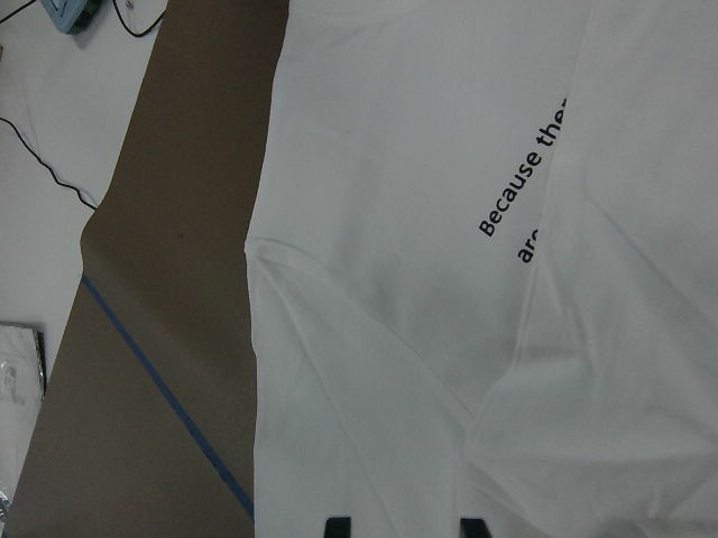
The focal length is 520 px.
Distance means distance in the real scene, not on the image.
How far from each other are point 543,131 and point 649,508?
0.570ft

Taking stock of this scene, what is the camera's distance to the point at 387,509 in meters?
0.303

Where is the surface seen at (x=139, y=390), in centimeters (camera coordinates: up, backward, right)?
(-10.9, -45.7, -19.5)

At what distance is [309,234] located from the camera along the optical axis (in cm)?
33.5

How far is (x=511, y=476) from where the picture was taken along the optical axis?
0.258m

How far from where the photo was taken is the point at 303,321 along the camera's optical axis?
0.340 meters

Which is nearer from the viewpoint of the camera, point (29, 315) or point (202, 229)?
point (202, 229)

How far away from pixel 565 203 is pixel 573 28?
0.080 metres

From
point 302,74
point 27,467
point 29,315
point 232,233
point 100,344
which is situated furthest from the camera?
point 29,315

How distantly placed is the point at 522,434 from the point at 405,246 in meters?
0.115

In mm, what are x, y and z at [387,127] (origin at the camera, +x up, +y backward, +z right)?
(80, -297, 16)

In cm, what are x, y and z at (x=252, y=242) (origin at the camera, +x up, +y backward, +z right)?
(1.7, -36.7, -7.6)

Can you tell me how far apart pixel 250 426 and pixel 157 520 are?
0.159 meters

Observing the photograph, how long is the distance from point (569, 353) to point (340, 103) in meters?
0.194

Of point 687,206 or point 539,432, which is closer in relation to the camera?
point 687,206

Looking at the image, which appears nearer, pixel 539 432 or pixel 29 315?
pixel 539 432

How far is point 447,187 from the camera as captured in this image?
0.276 metres

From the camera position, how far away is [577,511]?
23.9 cm

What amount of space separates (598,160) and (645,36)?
54mm

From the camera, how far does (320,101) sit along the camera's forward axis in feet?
1.073

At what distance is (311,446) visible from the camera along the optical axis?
0.338m

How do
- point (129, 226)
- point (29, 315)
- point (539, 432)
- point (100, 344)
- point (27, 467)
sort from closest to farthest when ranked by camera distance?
1. point (539, 432)
2. point (129, 226)
3. point (100, 344)
4. point (27, 467)
5. point (29, 315)

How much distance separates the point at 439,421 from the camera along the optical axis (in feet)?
0.923
